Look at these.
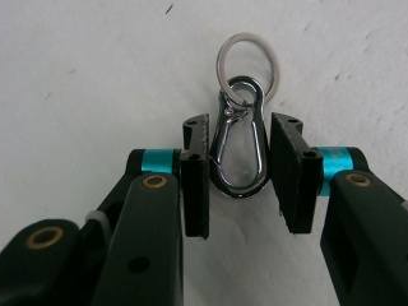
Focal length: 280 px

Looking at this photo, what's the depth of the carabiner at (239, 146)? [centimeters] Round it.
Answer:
10
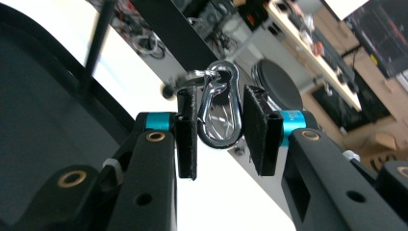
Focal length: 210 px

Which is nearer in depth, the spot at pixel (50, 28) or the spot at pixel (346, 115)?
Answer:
spot at pixel (50, 28)
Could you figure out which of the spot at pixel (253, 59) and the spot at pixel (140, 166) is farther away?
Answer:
spot at pixel (253, 59)
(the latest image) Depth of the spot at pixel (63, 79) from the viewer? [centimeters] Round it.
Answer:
26
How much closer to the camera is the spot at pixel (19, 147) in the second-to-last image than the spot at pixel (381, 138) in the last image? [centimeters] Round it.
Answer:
184
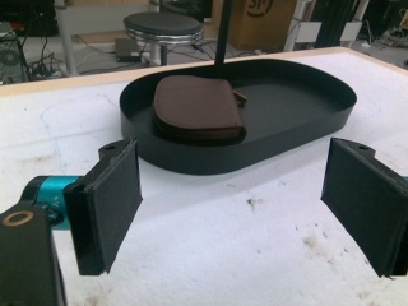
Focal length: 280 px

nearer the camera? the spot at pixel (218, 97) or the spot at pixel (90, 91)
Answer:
spot at pixel (218, 97)
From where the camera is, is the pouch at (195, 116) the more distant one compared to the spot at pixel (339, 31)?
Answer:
no
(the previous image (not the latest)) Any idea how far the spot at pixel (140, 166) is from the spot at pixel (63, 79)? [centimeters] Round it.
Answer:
26
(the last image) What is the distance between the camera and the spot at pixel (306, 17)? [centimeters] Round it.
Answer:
229
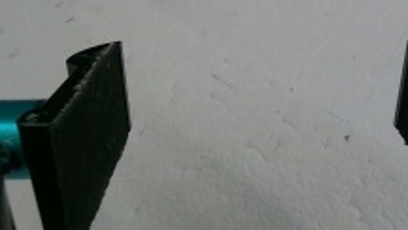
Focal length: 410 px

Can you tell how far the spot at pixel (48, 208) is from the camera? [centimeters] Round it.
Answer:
8
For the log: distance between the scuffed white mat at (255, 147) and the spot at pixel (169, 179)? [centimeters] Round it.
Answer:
4
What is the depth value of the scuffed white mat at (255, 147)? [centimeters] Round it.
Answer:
17
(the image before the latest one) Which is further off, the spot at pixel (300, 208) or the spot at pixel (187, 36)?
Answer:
spot at pixel (187, 36)
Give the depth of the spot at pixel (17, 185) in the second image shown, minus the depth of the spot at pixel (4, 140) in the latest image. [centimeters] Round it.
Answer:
11
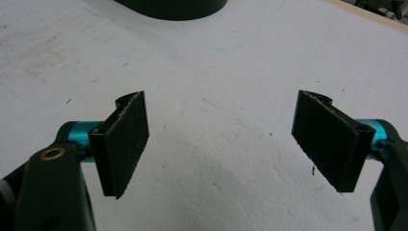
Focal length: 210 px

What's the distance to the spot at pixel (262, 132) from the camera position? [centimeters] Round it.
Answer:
17
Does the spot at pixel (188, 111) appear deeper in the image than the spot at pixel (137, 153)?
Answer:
yes
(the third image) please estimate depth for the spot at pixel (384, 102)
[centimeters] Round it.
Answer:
41
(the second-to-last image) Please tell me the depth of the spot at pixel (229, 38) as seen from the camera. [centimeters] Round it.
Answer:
20
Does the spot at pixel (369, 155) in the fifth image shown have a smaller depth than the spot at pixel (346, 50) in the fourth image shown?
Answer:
yes
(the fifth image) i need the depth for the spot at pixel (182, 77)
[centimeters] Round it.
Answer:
20
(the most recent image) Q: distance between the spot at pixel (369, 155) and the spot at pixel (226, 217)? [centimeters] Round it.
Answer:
9
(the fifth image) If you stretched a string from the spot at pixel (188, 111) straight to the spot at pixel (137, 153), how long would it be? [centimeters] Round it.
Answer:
9
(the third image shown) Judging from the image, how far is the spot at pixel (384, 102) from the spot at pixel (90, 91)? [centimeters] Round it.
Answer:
41
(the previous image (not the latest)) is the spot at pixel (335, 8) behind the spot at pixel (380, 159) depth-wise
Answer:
yes
